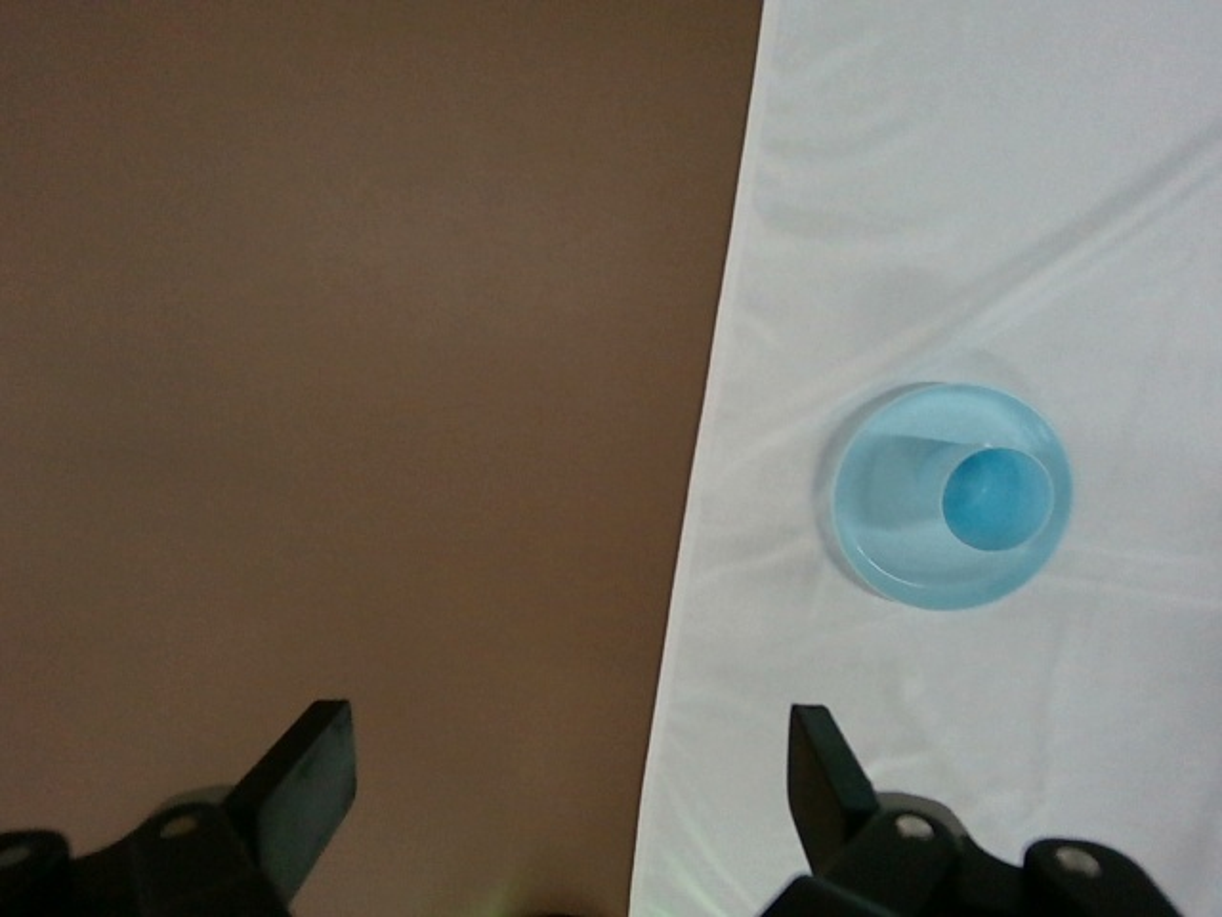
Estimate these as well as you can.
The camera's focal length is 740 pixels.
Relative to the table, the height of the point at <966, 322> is 0 mm.
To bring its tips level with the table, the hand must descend 458 mm.
